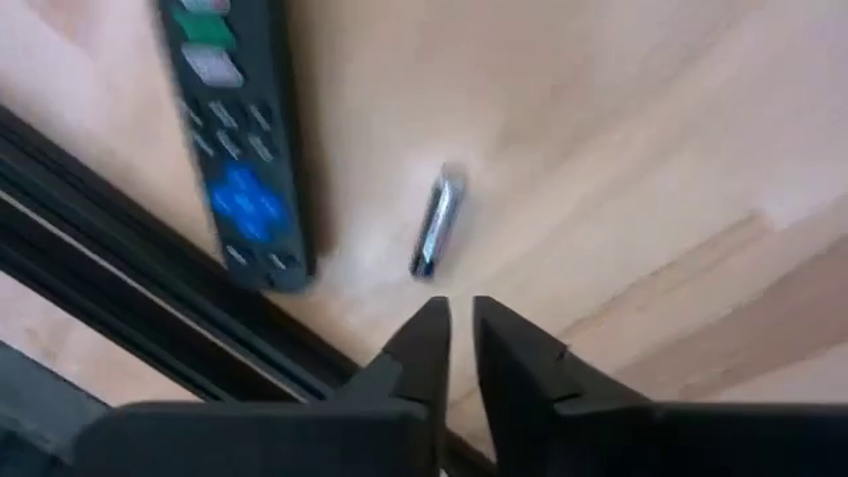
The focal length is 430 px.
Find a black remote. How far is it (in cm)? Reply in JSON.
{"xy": [240, 159], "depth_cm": 15.1}
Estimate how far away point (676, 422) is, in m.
0.035
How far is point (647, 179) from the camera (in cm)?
14.4
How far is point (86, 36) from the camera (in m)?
0.159
